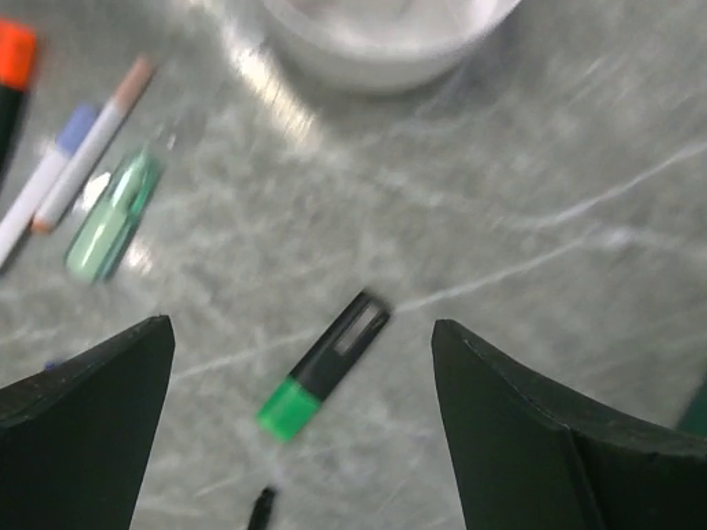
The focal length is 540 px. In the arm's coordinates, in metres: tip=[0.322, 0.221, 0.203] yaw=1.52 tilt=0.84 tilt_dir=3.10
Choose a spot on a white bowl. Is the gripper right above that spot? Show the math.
White bowl: at (373, 11)
Spot straight below the gripper: (316, 280)
Offset right in the picture ≈ 0.035 m
Offset up in the picture ≈ 0.165 m
Picture right, in the arm's axes = (cos(yaw), sin(yaw)) = (cos(1.52), sin(1.52)) = (0.051, 0.999)
Picture up, in the arm's axes = (-sin(yaw), cos(yaw)) = (-0.999, 0.051)
Move = offset right * picture right + offset up * picture up = 0.035 * (0.051, 0.999) + 0.165 * (-0.999, 0.051) = (-0.163, 0.043) m
Goal = tip + move = (0.322, 0.221) + (-0.163, 0.043) = (0.159, 0.264) m
Length of the move = sqrt((-0.163)^2 + 0.043^2) = 0.169 m
Lined up (within 0.02 m)? 0.169 >= 0.02, so no
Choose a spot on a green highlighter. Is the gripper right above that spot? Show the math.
Green highlighter: at (98, 245)
Spot straight below the gripper: (316, 280)
Offset right in the picture ≈ -0.131 m
Offset up in the picture ≈ 0.022 m
Picture right, in the arm's axes = (cos(yaw), sin(yaw)) = (cos(1.52), sin(1.52)) = (0.051, 0.999)
Picture up, in the arm's axes = (-sin(yaw), cos(yaw)) = (-0.999, 0.051)
Move = offset right * picture right + offset up * picture up = -0.131 * (0.051, 0.999) + 0.022 * (-0.999, 0.051) = (-0.029, -0.130) m
Goal = tip + move = (0.322, 0.221) + (-0.029, -0.130) = (0.293, 0.091) m
Length of the move = sqrt((-0.029)^2 + (-0.130)^2) = 0.133 m
Lined up (within 0.02 m)? 0.133 >= 0.02, so no
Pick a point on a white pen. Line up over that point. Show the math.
White pen: at (125, 97)
Spot straight below the gripper: (316, 280)
Offset right in the picture ≈ -0.115 m
Offset up in the picture ≈ 0.111 m
Picture right, in the arm's axes = (cos(yaw), sin(yaw)) = (cos(1.52), sin(1.52)) = (0.051, 0.999)
Picture up, in the arm's axes = (-sin(yaw), cos(yaw)) = (-0.999, 0.051)
Move = offset right * picture right + offset up * picture up = -0.115 * (0.051, 0.999) + 0.111 * (-0.999, 0.051) = (-0.117, -0.109) m
Goal = tip + move = (0.322, 0.221) + (-0.117, -0.109) = (0.205, 0.112) m
Length of the move = sqrt((-0.117)^2 + (-0.109)^2) = 0.160 m
Lined up before moving (within 0.02 m)? 0.160 >= 0.02, so no
